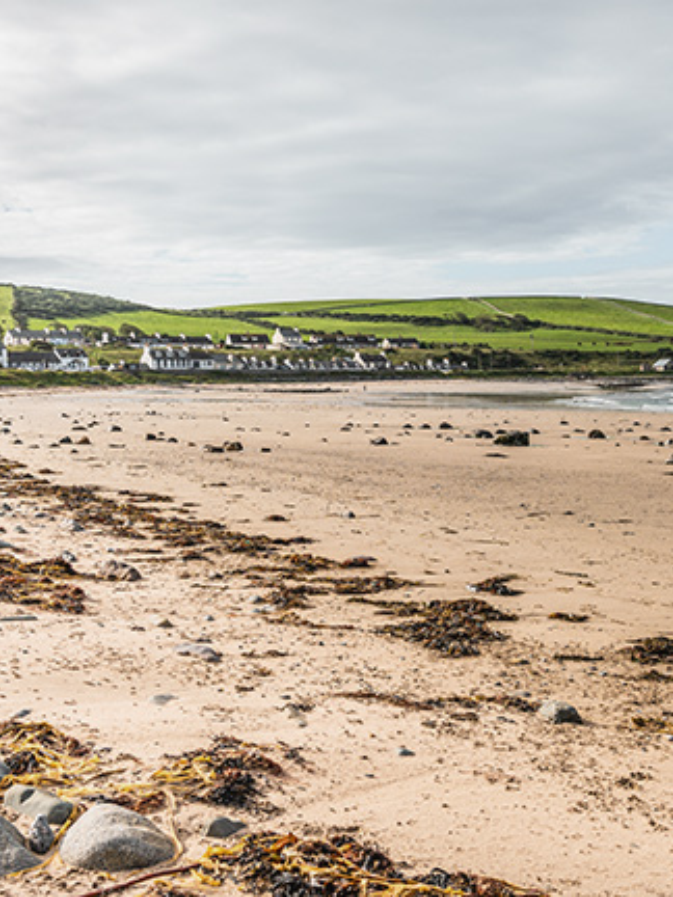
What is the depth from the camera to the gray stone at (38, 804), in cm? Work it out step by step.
Edge pixels: (4, 794), (73, 812)
Real span across the line of sight ~ 34.5 cm
Span in pixels = sqrt((73 - 4)**2 + (812 - 794)**2) = 71 px
Focal length ~ 870 px
Distance from the camera = focal length * real span / span in pixels = 870 * 34.5 / 71 = 422.7 cm
